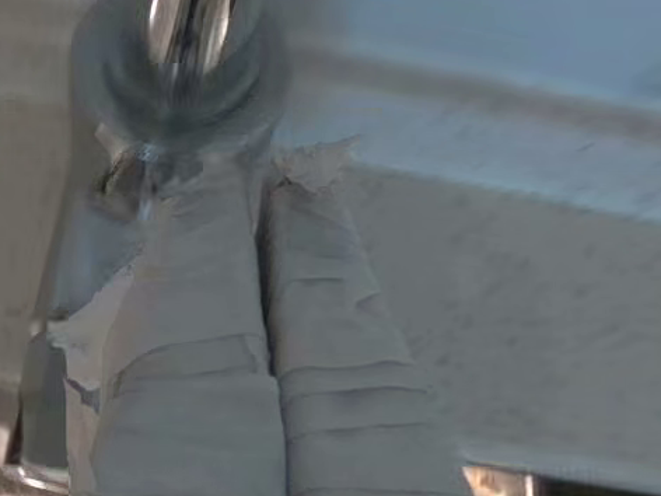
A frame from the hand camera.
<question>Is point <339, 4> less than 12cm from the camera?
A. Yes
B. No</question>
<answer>B</answer>
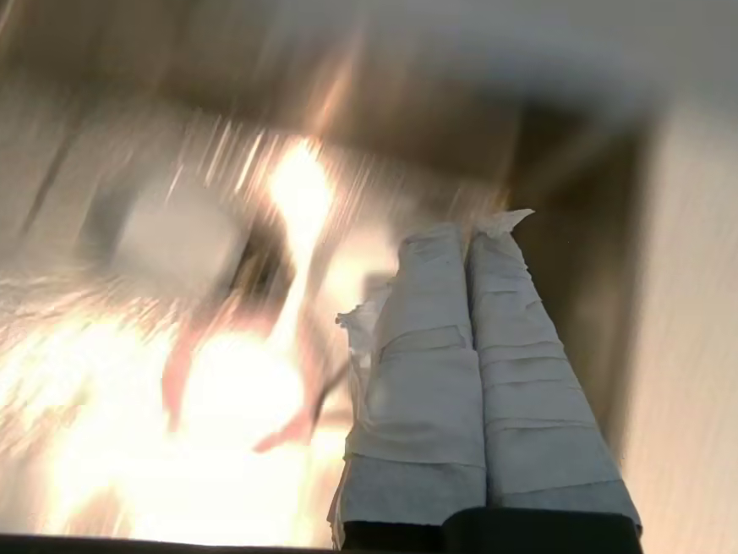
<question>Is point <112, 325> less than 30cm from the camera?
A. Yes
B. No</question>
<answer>B</answer>
